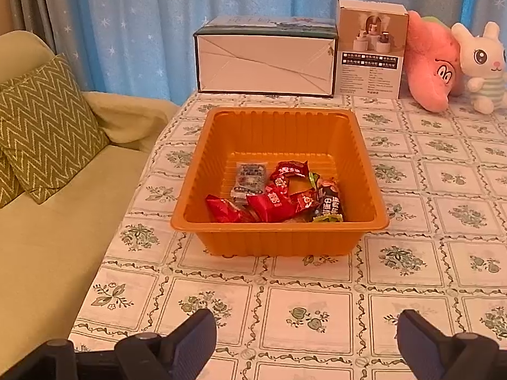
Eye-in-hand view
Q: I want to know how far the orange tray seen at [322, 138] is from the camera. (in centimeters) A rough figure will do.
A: 60 cm
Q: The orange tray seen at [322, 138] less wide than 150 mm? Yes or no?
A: No
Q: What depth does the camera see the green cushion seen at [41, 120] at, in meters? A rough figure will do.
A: 1.01 m
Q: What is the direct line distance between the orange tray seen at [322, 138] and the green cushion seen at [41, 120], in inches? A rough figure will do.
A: 37 in
